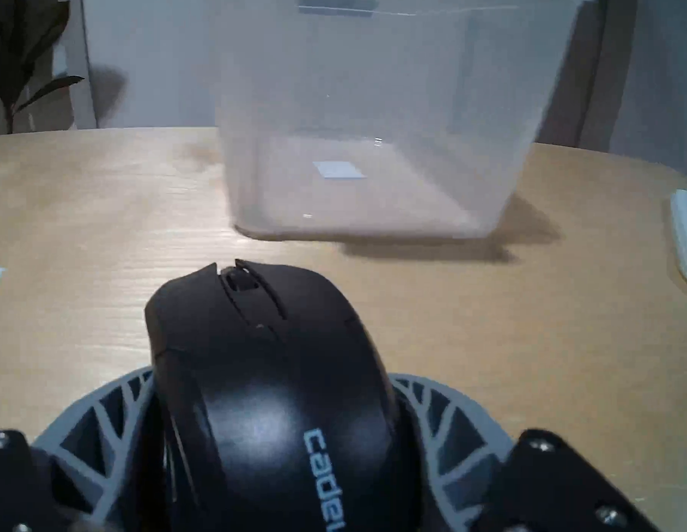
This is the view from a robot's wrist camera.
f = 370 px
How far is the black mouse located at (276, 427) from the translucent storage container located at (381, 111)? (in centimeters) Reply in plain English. Around 15 centimetres.
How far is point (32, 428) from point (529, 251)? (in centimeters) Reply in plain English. Around 26 centimetres.
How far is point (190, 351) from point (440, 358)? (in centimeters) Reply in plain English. Around 10 centimetres.
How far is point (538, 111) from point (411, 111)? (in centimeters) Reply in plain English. Around 7 centimetres.
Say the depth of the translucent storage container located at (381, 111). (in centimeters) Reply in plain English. I'd estimate 18 centimetres.
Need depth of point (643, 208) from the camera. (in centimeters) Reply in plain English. 35 centimetres.
